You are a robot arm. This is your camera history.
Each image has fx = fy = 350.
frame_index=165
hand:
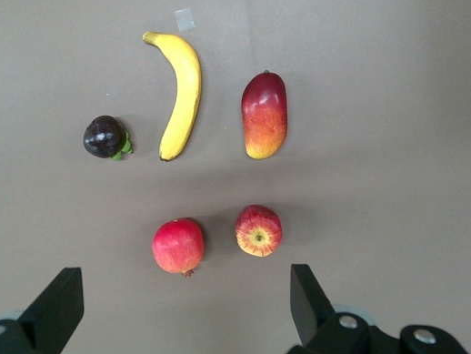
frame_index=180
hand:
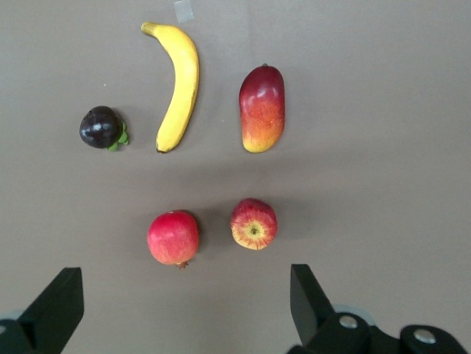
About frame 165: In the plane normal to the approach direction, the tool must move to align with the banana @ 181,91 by 1.3 inches to the left and 4.0 inches up.
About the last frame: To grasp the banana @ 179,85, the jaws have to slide left.
